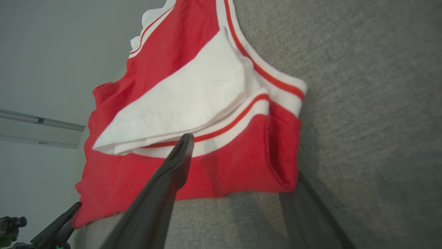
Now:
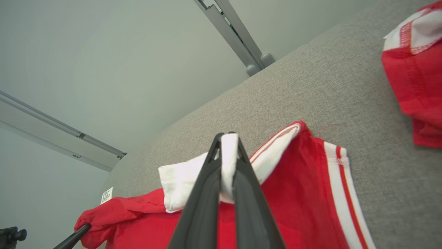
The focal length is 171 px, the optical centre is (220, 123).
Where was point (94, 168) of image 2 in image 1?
[68, 149]
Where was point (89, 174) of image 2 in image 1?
[66, 156]
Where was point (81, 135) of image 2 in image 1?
[40, 120]
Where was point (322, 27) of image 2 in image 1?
out of view
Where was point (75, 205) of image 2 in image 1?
[63, 188]
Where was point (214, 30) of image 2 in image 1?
out of view
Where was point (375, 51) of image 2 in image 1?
out of view
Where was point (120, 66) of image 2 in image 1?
[42, 24]
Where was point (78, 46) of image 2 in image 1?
out of view
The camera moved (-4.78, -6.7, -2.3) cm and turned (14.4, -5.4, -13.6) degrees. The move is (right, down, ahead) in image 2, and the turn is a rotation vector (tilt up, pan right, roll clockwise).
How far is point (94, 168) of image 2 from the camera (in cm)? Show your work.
Same point in image 1: (68, 149)
Lens distortion: too large to triangulate
Estimated depth ~ 86.9 cm
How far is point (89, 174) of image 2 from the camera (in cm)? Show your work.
Same point in image 1: (66, 156)
Lens distortion: too large to triangulate
Estimated depth ~ 84.2 cm
